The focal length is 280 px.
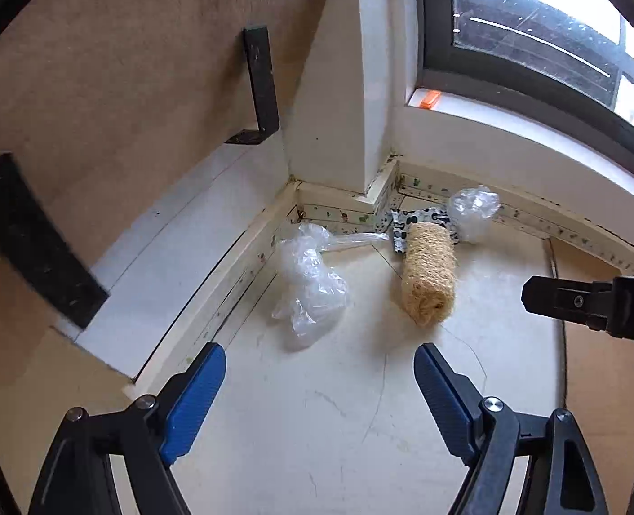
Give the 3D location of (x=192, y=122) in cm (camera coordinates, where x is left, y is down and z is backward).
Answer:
(6.3, -7.0, -12.1)

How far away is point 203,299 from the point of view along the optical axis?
209mm

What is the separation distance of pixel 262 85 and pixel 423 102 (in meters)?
0.220

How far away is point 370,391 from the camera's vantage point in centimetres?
18.5

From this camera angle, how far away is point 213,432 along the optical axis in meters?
0.170

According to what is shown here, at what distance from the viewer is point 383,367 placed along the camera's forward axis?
0.647ft

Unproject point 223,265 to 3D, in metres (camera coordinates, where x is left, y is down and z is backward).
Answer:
(0.081, 0.006, -0.229)

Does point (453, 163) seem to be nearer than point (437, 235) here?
No

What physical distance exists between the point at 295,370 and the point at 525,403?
0.196m

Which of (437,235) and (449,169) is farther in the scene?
(449,169)

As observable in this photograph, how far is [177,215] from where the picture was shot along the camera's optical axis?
171 millimetres

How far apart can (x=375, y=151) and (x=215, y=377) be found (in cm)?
25.3

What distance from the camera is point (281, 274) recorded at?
0.872 feet

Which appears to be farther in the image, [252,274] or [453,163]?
[453,163]

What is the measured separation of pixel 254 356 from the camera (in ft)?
0.697

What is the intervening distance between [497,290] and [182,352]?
0.948 ft

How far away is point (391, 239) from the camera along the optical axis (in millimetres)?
284
